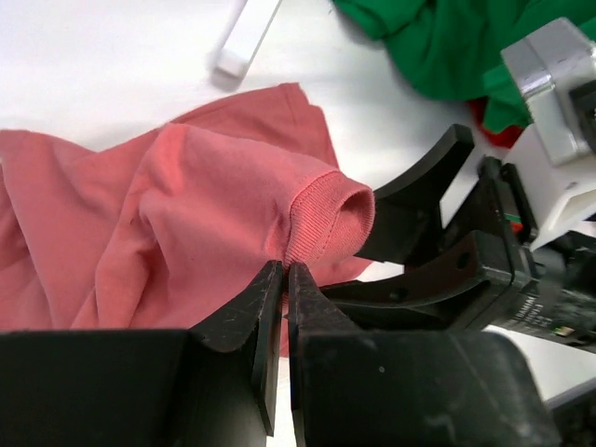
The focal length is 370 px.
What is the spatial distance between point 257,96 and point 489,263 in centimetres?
29.8

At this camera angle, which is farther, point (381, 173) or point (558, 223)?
point (381, 173)

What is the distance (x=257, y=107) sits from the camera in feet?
1.19

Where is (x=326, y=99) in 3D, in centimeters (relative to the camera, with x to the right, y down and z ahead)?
(2.9, -14.5, 40.6)

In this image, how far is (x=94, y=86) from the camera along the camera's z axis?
32.8 centimetres

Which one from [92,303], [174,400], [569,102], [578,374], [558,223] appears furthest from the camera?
[578,374]

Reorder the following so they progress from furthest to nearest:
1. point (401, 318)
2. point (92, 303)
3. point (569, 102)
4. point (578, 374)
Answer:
point (578, 374)
point (92, 303)
point (401, 318)
point (569, 102)

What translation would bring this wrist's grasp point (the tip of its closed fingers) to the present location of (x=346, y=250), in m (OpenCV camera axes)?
(0.026, -0.007, 0.013)

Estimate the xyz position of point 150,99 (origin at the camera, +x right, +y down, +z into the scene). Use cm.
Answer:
(-14.2, -12.3, 34.3)

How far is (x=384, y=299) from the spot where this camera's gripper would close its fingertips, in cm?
4.8

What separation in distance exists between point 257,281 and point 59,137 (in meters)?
0.29

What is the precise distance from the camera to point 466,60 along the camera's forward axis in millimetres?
411

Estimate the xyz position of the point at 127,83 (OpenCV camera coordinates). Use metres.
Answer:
(-0.163, -0.136, 0.339)

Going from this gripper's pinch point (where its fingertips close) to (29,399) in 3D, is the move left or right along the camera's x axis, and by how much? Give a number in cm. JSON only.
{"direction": "left", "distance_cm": 1.7}

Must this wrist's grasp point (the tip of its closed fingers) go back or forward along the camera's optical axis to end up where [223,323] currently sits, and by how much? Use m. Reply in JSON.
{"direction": "back", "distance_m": 0.067}

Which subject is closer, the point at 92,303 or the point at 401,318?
the point at 401,318

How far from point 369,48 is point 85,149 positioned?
333 mm

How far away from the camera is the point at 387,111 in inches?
16.93

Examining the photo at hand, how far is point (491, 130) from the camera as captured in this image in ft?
1.12

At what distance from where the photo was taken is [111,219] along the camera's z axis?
0.914ft

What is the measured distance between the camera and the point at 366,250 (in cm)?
24.4

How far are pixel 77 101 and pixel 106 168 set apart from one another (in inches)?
3.27

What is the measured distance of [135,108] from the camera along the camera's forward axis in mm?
337

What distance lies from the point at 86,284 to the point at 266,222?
0.19m

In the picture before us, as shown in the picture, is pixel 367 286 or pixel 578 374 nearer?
pixel 367 286

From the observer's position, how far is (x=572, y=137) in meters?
0.13
